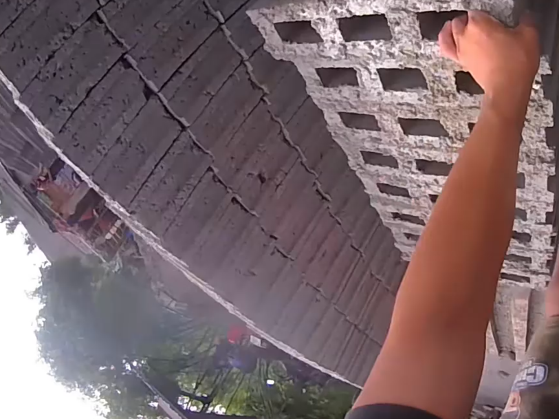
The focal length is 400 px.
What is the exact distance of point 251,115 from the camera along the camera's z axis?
87.7 centimetres

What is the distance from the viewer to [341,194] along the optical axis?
1.203 m

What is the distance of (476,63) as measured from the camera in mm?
338

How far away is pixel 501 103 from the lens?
0.969 feet

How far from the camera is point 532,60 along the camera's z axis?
301 millimetres

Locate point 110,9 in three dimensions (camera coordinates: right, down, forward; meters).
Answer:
(-0.333, -0.326, 0.607)

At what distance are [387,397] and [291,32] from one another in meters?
0.490

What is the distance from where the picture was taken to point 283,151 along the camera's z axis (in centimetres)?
98.2

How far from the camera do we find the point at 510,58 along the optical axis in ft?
0.977

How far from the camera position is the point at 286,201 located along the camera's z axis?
1.029m

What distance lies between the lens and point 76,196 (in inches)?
359.05

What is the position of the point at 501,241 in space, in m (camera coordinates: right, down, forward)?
(0.171, 0.031, 0.278)

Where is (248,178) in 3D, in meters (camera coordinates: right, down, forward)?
(-0.071, -0.069, 0.922)
